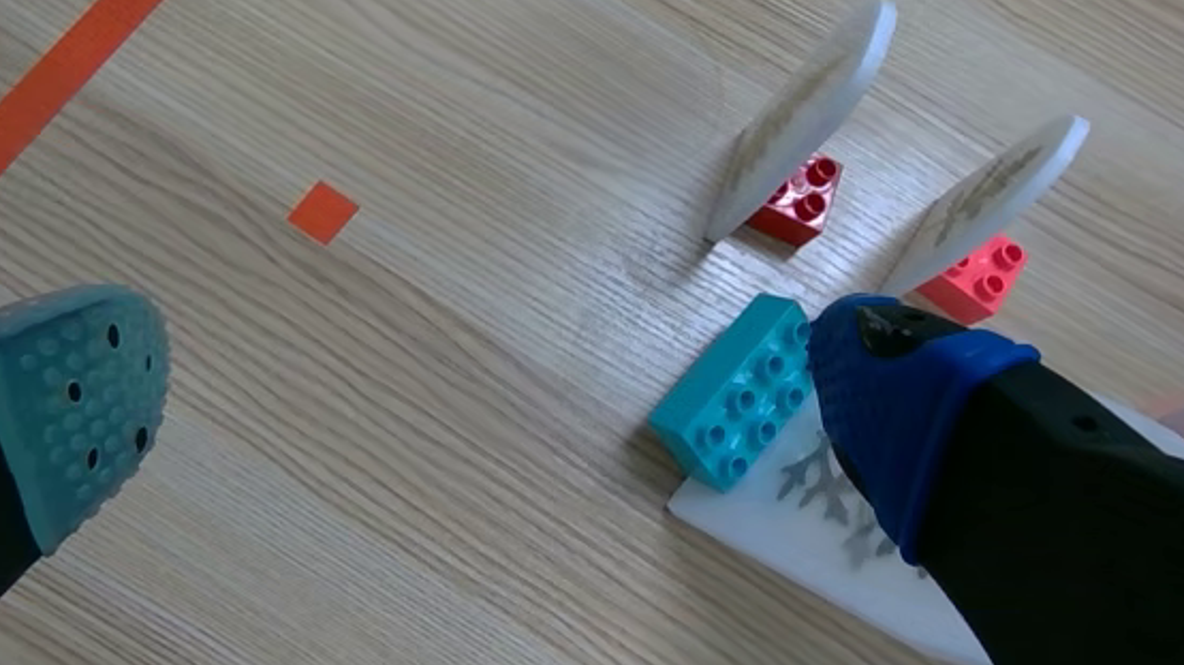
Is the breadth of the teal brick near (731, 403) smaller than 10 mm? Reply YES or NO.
NO
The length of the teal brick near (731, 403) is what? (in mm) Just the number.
66
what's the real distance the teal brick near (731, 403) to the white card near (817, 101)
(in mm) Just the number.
101
